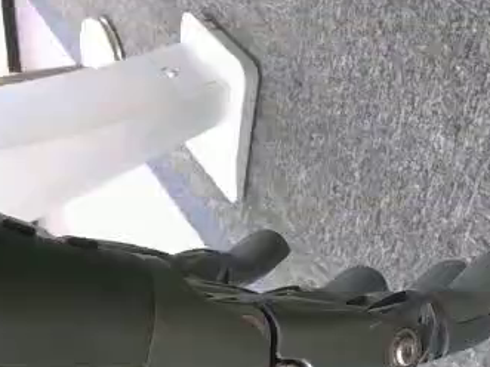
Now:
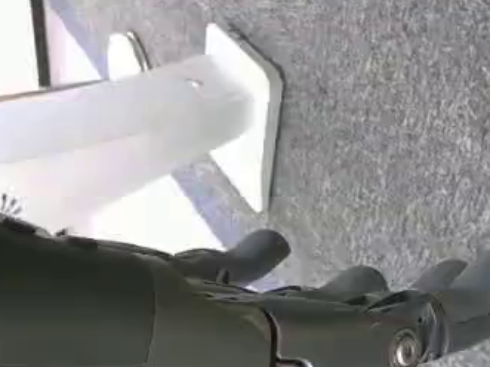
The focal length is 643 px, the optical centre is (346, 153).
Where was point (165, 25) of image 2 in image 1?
[139, 12]
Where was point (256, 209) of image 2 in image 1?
[231, 199]
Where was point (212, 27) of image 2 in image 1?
[187, 15]
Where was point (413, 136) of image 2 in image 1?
[388, 131]
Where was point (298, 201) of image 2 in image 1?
[272, 192]
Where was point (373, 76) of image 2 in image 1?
[349, 70]
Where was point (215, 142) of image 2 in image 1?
[190, 132]
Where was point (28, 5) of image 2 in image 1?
out of view
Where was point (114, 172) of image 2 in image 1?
[88, 162]
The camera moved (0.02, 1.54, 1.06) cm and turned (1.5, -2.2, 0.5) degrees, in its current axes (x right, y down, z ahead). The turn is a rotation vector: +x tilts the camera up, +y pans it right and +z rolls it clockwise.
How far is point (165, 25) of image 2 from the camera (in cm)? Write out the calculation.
In image 1: (139, 12)
Lens distortion: small
Corrected for the turn = (139, 12) rotated by (-1.5, 2.2, -0.5) degrees = (166, 33)
Shift in y = 33 - 25 = 8 px, too small to triangulate
Estimated depth ≈ 156.9 cm
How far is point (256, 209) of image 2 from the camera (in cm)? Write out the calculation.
In image 1: (231, 199)
Lens distortion: small
Corrected for the turn = (231, 199) rotated by (-1.5, 2.2, -0.5) degrees = (257, 217)
Shift in y = 217 - 209 = 8 px, too small to triangulate
Estimated depth ≈ 134.2 cm
